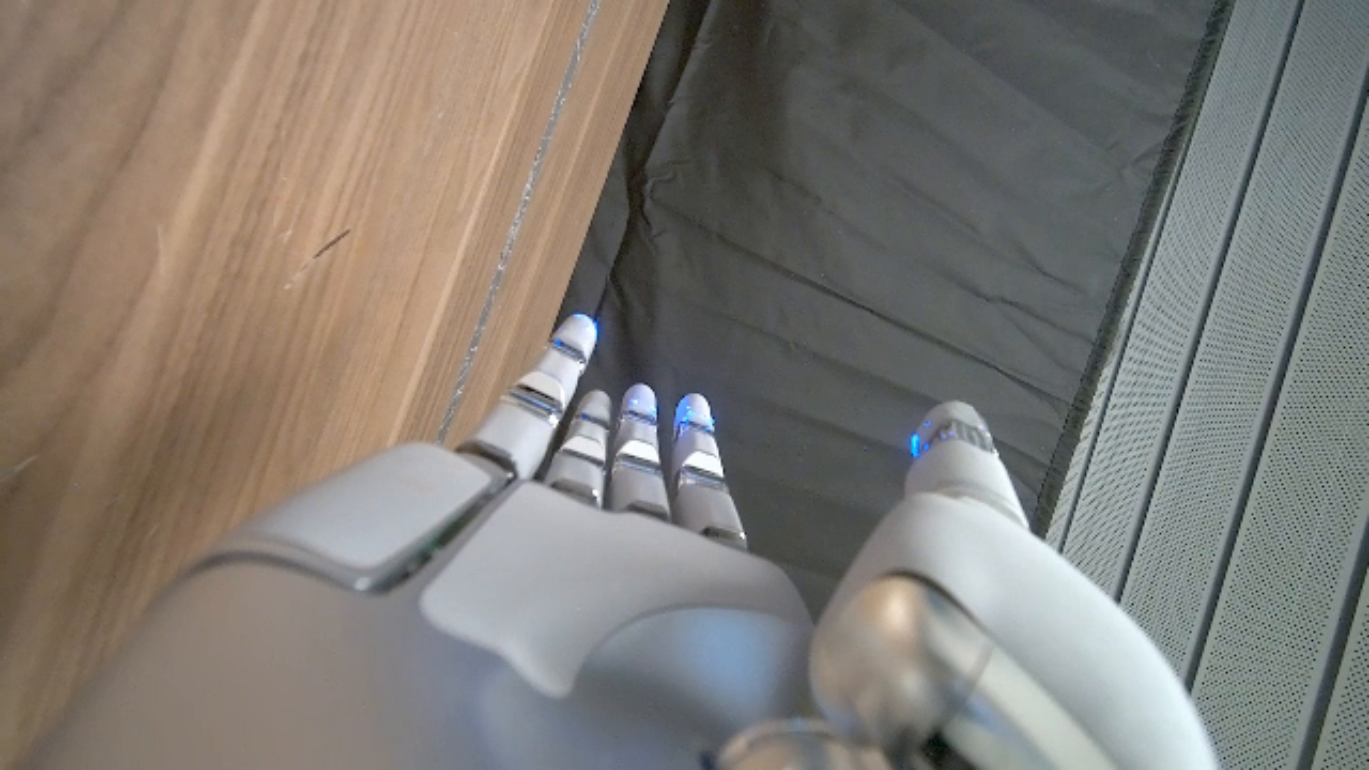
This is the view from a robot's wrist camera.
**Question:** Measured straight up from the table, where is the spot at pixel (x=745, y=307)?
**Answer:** roughly 0.241 m

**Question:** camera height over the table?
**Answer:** roughly 0.141 m

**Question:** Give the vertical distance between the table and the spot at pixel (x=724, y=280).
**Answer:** roughly 0.200 m

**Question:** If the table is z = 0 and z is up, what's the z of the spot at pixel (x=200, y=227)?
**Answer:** roughly 0.000 m

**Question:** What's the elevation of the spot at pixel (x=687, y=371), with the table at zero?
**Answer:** roughly 0.192 m

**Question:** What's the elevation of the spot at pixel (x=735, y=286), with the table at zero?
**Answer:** roughly 0.217 m

